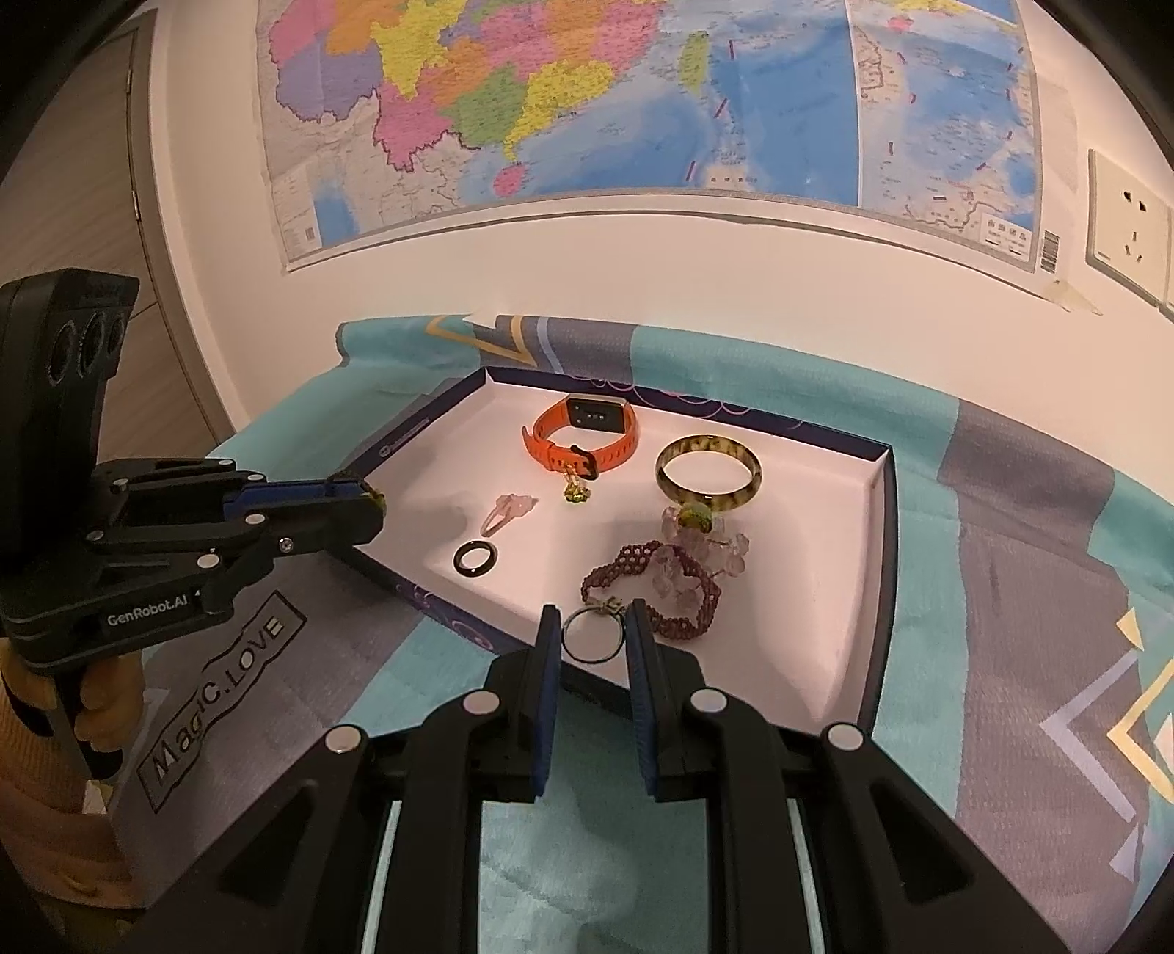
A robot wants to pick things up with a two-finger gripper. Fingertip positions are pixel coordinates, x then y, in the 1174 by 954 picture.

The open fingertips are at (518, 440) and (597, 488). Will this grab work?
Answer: Yes

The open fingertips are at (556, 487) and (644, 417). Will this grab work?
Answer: No

